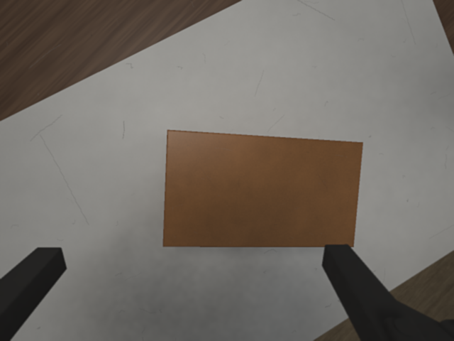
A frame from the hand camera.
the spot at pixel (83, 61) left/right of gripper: left
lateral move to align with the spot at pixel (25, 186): left: 0.14 m
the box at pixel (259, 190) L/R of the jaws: right
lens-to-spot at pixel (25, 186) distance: 0.20 m
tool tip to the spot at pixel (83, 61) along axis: 0.14 m
